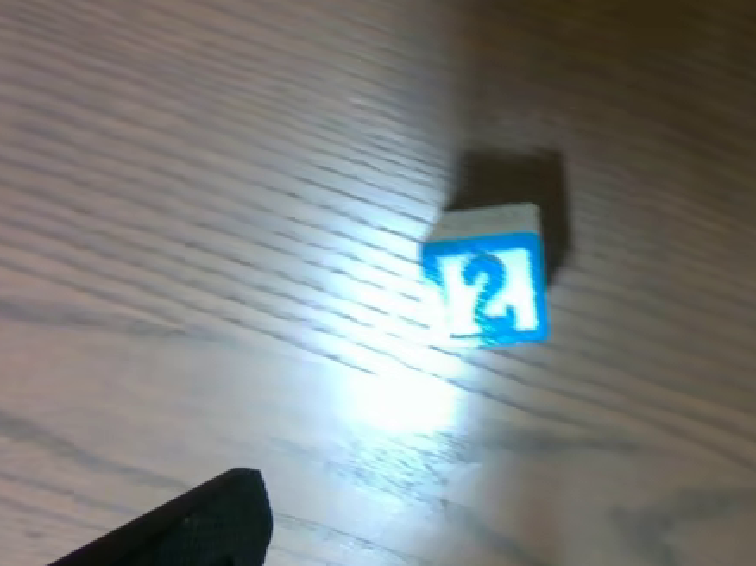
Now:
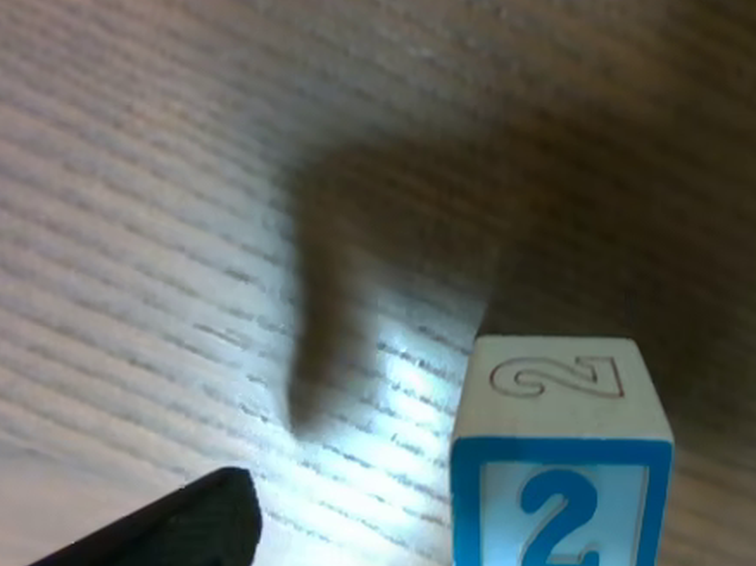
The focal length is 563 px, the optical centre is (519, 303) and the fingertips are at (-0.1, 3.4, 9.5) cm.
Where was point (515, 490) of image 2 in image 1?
[458, 273]
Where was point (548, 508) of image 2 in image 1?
[479, 282]
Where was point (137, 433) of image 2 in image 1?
[240, 309]
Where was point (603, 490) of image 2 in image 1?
[507, 267]
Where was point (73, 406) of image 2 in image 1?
[201, 295]
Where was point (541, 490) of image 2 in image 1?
[472, 271]
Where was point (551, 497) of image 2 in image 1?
[479, 275]
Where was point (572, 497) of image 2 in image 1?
[490, 273]
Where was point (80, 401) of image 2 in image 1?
[205, 290]
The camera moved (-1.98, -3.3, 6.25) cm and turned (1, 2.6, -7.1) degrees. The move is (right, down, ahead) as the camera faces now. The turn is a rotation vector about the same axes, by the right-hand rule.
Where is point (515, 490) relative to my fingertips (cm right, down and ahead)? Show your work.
Same point in image 1: (458, 273)
Lens distortion: small
Corrected for the turn = (458, 273) rotated by (-1, -2.6, 7.1) degrees = (436, 274)
Disparity in y = 274 - 490 = -216 px
Pixels from centre = 274 - 303 = -29 px
Depth = (focal length × move down - pixels from centre × move ahead) / disparity = (563 × (-3.3) - (-29) × 6.25) / (-216) = (-1857.9 - (-181.25)) / (-216) = -1676.65 / (-216) = 7.8 cm
Right of the camera = (x - centre x) × depth / focal length = (515 - 519) × 7.8 / 563 = -0.1 cm
Down from the camera = (y - centre y) × depth / focal length = (490 - 303) × 7.8 / 563 = 2.6 cm
Offset = (right, down, depth) - fingertips = (-0.1, 2.6, 7.8) - (-0.1, 3.4, 9.5) = (0.0, -0.8, -1.7) cm
Would the fingertips close on that exact spot? maybe
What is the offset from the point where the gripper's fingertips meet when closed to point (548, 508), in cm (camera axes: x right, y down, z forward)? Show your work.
Same point in image 1: (479, 282)
Lens distortion: small
Corrected for the turn = (479, 282) rotated by (-1, -2.6, 7.1) degrees = (456, 285)
Disparity in y = 285 - 508 = -223 px
Pixels from centre = 285 - 303 = -18 px
Depth = (focal length × move down - pixels from centre × move ahead) / disparity = (563 × (-3.3) - (-18) × 6.25) / (-223) = (-1857.9 - (-112.5)) / (-223) = -1745.4 / (-223) = 7.8 cm
Right of the camera = (x - centre x) × depth / focal length = (548 - 519) × 7.8 / 563 = 0.4 cm
Down from the camera = (y - centre y) × depth / focal length = (508 - 303) × 7.8 / 563 = 2.8 cm
Offset = (right, down, depth) - fingertips = (0.4, 2.8, 7.8) - (-0.1, 3.4, 9.5) = (0.5, -0.6, -1.7) cm
Would the fingertips close on that exact spot? maybe
